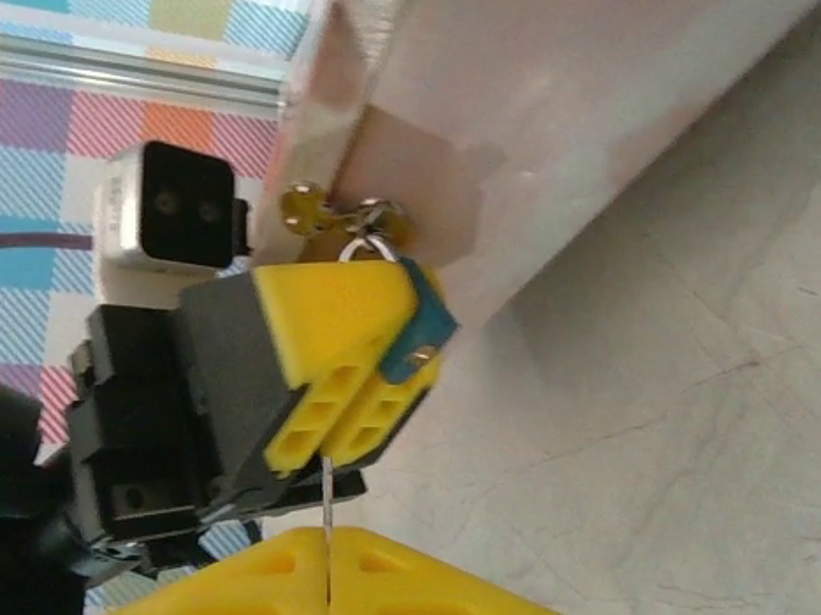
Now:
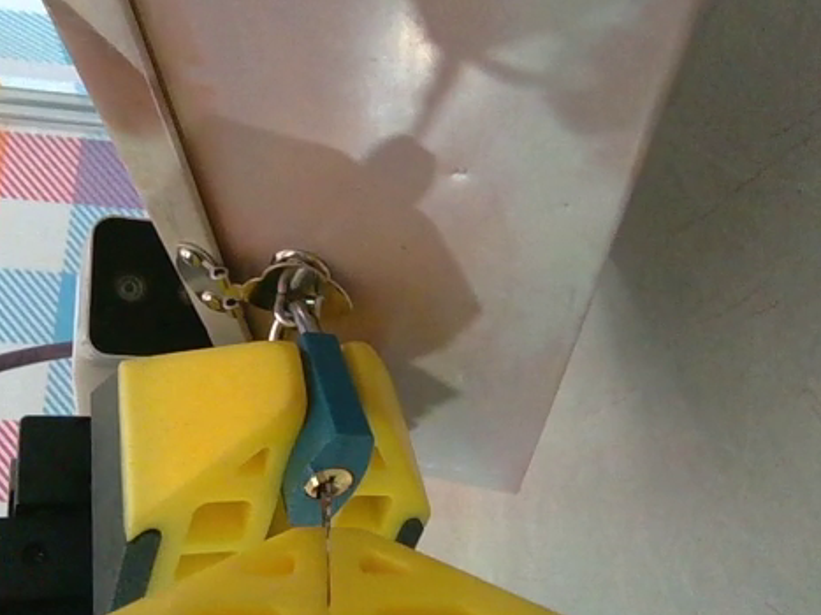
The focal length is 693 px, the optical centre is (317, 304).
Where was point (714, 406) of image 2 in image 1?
[582, 265]
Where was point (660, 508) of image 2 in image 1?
[540, 355]
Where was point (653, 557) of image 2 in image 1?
[534, 395]
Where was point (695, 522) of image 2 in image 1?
[565, 358]
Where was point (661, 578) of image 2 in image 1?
[540, 409]
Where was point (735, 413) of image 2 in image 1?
[596, 267]
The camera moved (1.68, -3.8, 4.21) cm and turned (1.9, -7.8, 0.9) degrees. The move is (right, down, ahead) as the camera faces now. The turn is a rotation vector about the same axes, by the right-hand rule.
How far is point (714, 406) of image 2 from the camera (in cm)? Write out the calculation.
Match in image 1: (582, 265)
Lens distortion: small
Without the rotation = (582, 265) rotated by (-1.9, 7.8, -0.9) degrees = (696, 281)
Parallax in y = 281 - 406 = -125 px
Pixels from centre = 281 - 304 = -23 px
Depth = (focal length * move down - pixels from centre * move ahead) / parallax = (693 * (-3.8) - (-23) * 4.21) / (-125) = (-2633.4 - (-96.83)) / (-125) = -2536.57 / (-125) = 20.3 cm
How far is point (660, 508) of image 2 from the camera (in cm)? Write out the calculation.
Match in image 1: (540, 355)
Lens distortion: small
Without the rotation = (540, 355) rotated by (-1.9, 7.8, -0.9) degrees = (651, 377)
Parallax in y = 377 - 508 = -131 px
Pixels from centre = 377 - 304 = 73 px
Depth = (focal length * move down - pixels from centre * move ahead) / parallax = (693 * (-3.8) - 73 * 4.21) / (-131) = (-2633.4 - 307.33) / (-131) = -2940.73 / (-131) = 22.4 cm
